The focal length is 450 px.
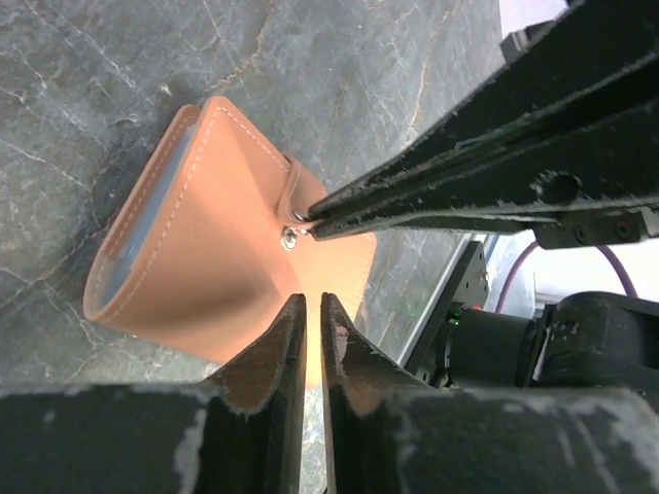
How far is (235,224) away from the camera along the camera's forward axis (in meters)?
0.136

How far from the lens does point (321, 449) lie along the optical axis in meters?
0.240

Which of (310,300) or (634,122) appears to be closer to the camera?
(634,122)

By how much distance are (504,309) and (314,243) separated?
417mm

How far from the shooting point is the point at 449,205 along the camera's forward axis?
0.123 metres

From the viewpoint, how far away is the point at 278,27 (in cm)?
18.5

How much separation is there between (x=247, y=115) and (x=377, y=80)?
0.108 m

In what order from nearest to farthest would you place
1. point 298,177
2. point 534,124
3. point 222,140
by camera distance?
1. point 534,124
2. point 222,140
3. point 298,177

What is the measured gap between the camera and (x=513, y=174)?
111 mm

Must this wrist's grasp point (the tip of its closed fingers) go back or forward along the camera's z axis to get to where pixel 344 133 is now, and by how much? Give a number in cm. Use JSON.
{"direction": "forward", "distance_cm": 8.2}

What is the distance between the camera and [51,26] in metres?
0.115

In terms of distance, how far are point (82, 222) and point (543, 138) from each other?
12.5 cm

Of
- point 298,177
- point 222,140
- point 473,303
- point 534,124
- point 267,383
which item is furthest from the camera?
point 473,303

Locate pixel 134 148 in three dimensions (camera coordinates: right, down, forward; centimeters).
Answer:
(-6.1, -3.1, 13.7)

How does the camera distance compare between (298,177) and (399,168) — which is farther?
(298,177)

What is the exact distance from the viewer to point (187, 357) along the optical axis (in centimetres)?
16.1

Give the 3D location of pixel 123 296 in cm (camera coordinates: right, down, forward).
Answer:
(-5.3, 1.3, 11.3)

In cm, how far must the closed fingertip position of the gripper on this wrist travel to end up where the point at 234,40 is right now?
10.3

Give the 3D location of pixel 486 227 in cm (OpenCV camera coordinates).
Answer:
(5.7, -0.7, 16.4)

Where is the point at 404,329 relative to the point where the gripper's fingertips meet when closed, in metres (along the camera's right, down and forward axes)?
(0.058, 0.039, 0.164)

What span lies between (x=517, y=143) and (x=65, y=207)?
0.400 ft

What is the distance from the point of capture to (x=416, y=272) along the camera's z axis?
12.61 inches

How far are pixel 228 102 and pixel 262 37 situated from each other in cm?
6.2

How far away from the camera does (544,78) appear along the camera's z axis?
4.03 inches

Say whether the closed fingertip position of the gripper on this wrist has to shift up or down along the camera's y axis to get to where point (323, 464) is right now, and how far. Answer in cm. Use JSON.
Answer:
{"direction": "down", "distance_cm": 10.0}

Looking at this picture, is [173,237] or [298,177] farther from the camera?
[298,177]

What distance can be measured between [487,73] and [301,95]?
0.918 feet
